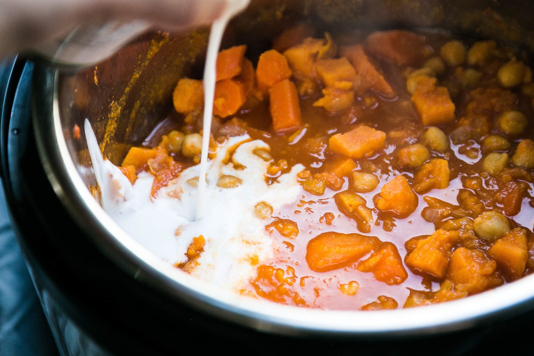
End to end, the chunk of cooked carrot located at <338, 249> spans about 26 millimetres.
The depth of the chunk of cooked carrot located at <338, 249> is 226 millimetres.
The physical width of the chickpea located at <491, 225> comes out to 11 millimetres.
The real-world distance between the chickpea located at <491, 225> and the chunk of cooked carrot located at <338, 249> is approximately 54 millimetres.
